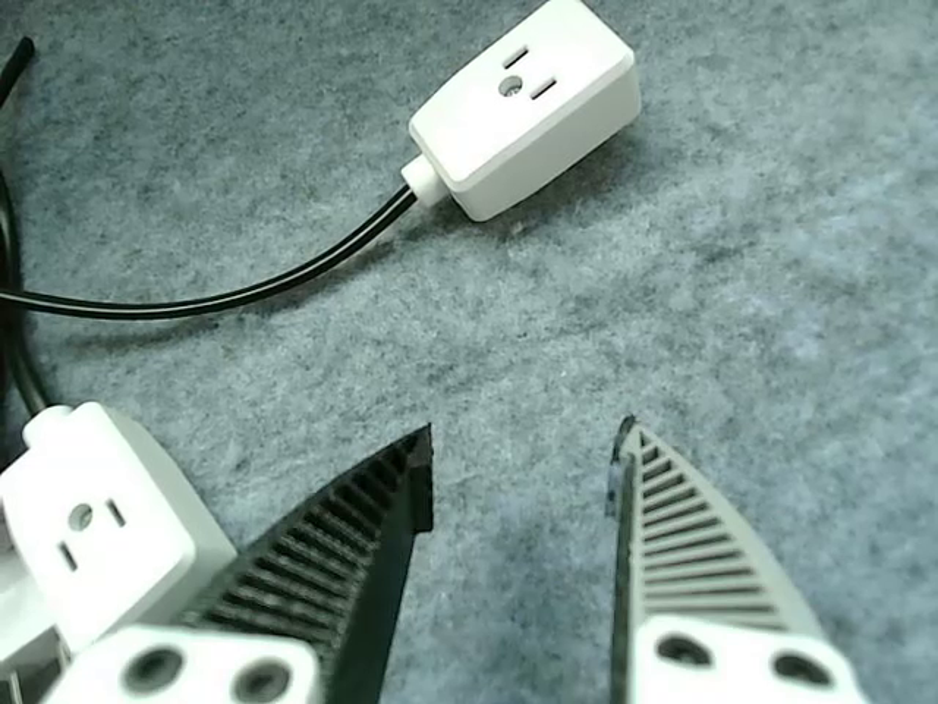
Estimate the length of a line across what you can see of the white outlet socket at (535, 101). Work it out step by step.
Real span: about 4.8 cm
Edges: (440, 173), (621, 38)
Apparent span = sqrt((621 - 440)^2 + (173 - 38)^2) = 226 px
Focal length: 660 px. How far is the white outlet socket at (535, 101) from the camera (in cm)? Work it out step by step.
Distance = focal length * real span / apparent span = 660 * 4.8 / 226 = 14.0 cm
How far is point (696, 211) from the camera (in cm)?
15.1
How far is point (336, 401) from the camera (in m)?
0.151
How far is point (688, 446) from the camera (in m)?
0.132
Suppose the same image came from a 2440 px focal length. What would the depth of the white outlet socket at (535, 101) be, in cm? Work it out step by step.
Distance = focal length * real span / apparent span = 2440 * 4.8 / 226 = 51.8 cm
